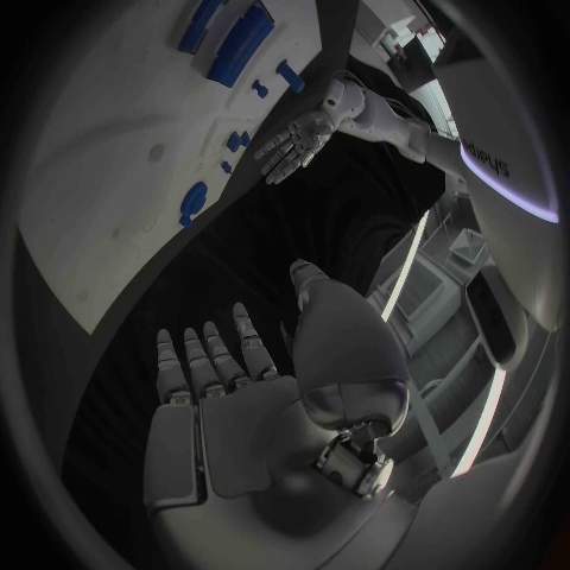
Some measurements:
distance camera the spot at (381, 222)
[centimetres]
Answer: 111.5 cm
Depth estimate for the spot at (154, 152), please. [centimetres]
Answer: 9.4 cm
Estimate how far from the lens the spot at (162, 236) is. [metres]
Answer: 0.234 m
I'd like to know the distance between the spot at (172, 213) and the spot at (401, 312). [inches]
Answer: 113.8 in
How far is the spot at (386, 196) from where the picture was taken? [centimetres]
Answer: 106.5 cm
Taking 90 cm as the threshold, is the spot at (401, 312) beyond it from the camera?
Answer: yep
